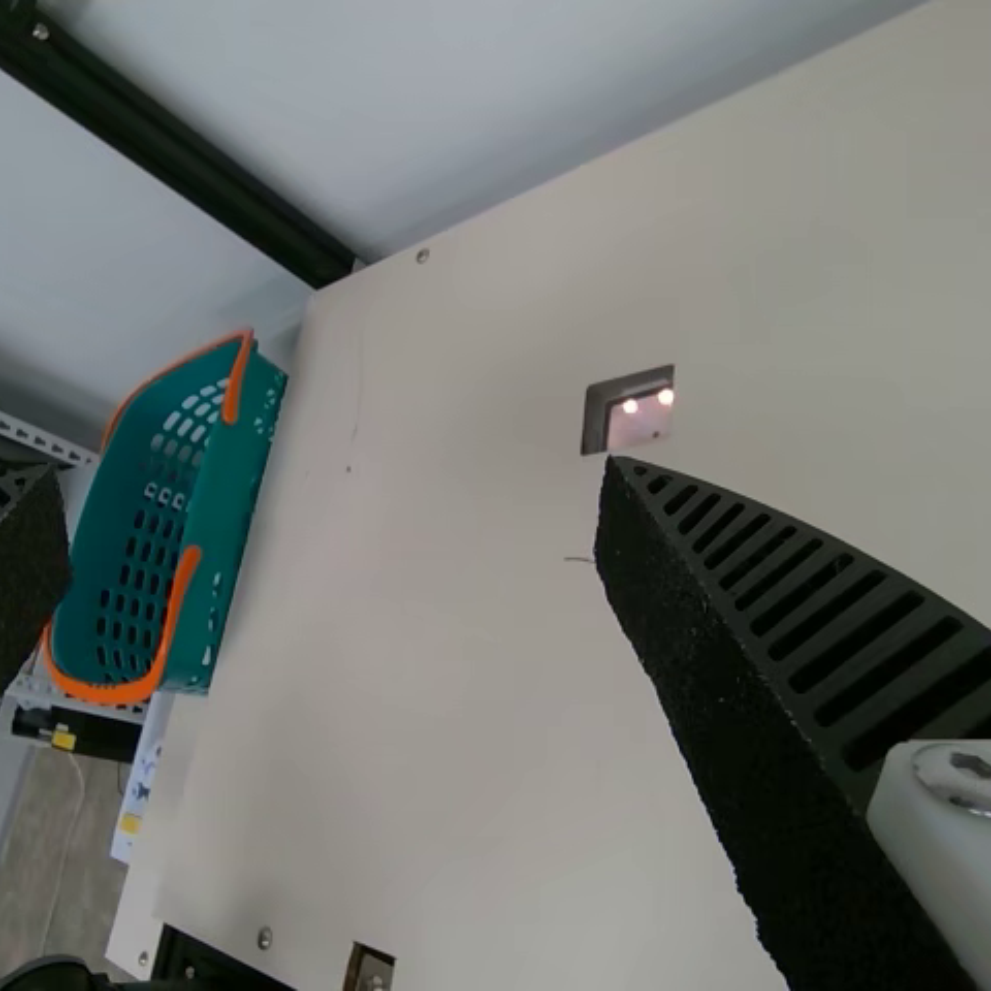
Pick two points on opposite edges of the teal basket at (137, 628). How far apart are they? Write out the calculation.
Physical size: about 38.6 cm
Edges: (114, 705), (217, 344)
Size in pixels = sqrt((217 - 114)^2 + (705 - 344)^2) = 375 px
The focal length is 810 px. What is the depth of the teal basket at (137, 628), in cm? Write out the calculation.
Distance = focal length * physical size / size in pixels = 810 * 38.6 / 375 = 83.4 cm
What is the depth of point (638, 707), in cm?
42.7
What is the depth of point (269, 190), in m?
0.772
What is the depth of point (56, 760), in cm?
260.7
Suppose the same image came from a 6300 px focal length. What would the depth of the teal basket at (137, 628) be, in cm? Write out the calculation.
Distance = focal length * physical size / size in pixels = 6300 * 38.6 / 375 = 648.5 cm
